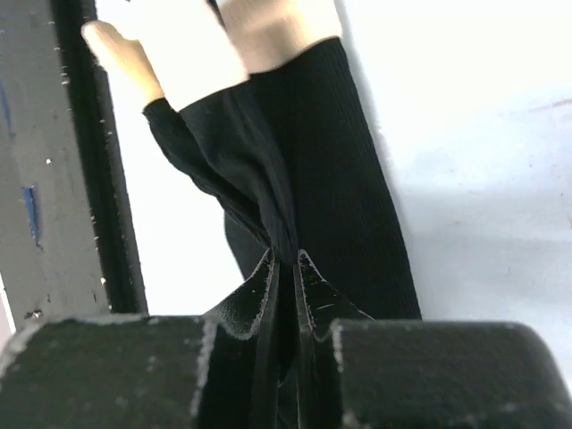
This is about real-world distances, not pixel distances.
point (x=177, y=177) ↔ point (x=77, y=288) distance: 5.2 inches
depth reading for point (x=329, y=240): 6.2 inches
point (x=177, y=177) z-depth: 7.9 inches
